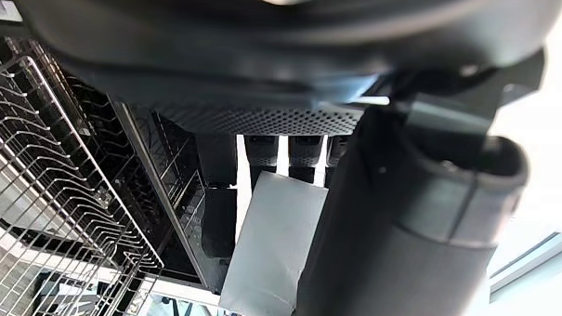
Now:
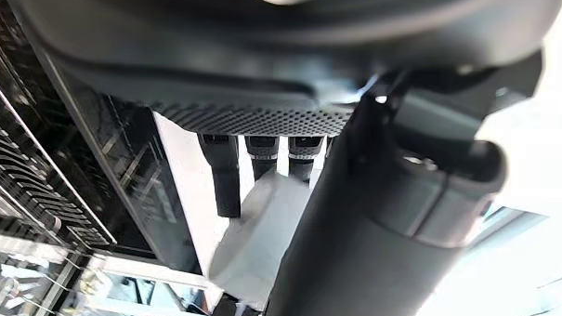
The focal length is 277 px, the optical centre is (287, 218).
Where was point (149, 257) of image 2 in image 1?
[193, 282]
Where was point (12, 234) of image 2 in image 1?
[72, 257]
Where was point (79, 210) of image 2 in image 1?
[133, 235]
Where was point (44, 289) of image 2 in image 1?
[98, 311]
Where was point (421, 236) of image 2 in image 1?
moved
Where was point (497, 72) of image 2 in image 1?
on the gripper
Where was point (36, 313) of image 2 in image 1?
out of view
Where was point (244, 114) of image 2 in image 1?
on the gripper
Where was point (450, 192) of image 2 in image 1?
moved
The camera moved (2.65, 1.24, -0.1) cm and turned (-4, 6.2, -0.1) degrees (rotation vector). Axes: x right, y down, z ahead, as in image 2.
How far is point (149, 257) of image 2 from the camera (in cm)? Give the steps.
Same point in image 1: (193, 282)
Lens distortion: small
Without the rotation = (193, 282) rotated by (4, -6.2, 0.1) degrees = (160, 264)
Parallax in x = 160 - 149 = 11 px
Pixels from centre = 160 - 287 = -127 px
Depth = (focal length * move right - pixels from centre * move ahead) / parallax = (277 * 2.65 - (-127) * (-0.1)) / 11 = (734.05 - 12.7) / 11 = 721.35 / 11 = 65.6 cm
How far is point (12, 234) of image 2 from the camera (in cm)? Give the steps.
Same point in image 1: (72, 257)
Lens distortion: small
Without the rotation = (72, 257) rotated by (4, -6.2, 0.1) degrees = (21, 240)
Parallax in x = 21 - 12 = 9 px, too small to triangulate
Depth by eye: about 58.9 cm
